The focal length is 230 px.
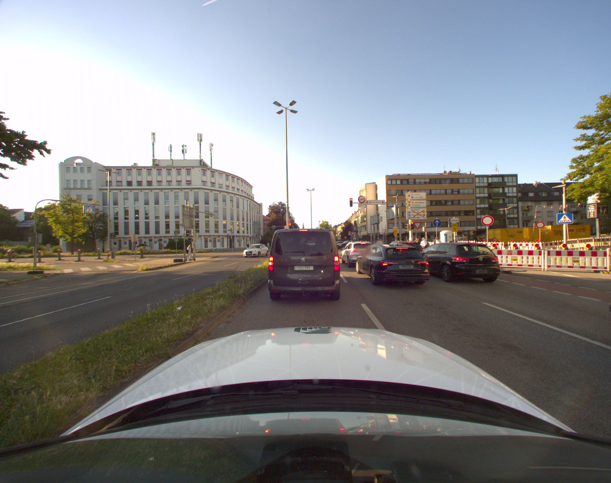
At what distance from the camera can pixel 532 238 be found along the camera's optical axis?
114 feet

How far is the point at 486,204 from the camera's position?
6003 cm

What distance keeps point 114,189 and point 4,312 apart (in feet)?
213

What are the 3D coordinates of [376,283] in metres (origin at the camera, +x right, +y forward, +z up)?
(2.36, 8.11, -1.53)

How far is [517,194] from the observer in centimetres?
6039

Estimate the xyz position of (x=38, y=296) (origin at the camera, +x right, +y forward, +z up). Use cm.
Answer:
(-931, 785, -190)

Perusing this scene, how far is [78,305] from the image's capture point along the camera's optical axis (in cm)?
618

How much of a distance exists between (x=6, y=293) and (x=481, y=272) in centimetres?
1818

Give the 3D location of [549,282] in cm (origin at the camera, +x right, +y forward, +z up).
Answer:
(849, 809, -148)

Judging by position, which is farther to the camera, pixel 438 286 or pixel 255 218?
pixel 255 218

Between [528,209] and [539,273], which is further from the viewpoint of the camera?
[528,209]

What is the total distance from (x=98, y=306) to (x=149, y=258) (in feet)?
96.0

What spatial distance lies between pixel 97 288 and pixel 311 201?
49.6 metres

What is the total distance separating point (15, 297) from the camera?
7.94 m

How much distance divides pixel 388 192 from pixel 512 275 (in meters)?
52.6

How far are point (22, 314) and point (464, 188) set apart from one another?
242 feet

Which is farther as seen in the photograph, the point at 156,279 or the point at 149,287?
the point at 156,279

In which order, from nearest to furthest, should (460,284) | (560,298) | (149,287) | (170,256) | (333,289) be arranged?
(333,289)
(560,298)
(460,284)
(149,287)
(170,256)

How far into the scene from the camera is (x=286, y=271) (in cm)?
564

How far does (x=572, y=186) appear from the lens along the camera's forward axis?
17.5 m

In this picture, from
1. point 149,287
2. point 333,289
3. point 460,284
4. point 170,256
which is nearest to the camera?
point 333,289

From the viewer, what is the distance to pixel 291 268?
5.66 meters

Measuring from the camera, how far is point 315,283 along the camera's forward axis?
557cm
